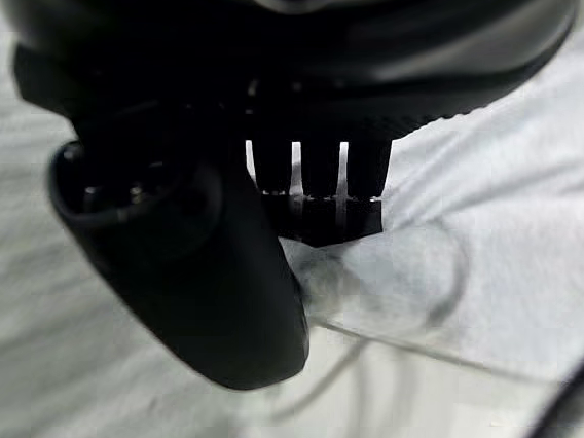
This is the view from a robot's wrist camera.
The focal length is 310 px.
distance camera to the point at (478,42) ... 2.4 in
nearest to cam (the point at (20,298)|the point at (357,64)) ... the point at (357,64)
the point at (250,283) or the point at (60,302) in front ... the point at (250,283)
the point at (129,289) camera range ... 2.9 in
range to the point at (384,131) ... 3.2 in
